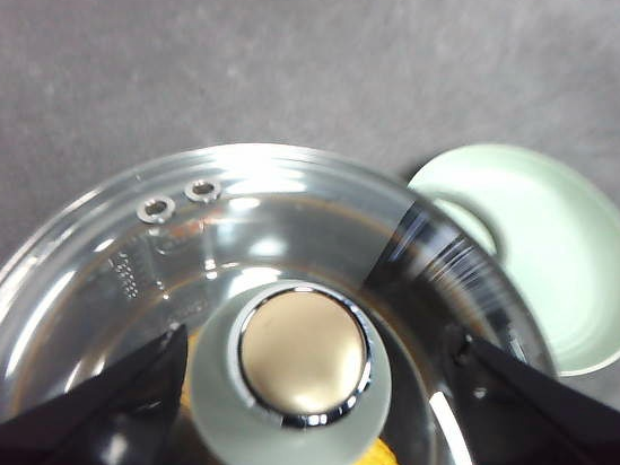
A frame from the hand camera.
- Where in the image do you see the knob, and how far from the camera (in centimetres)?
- 302,356, 15.7 centimetres
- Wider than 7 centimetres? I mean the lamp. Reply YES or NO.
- No lamp visible.
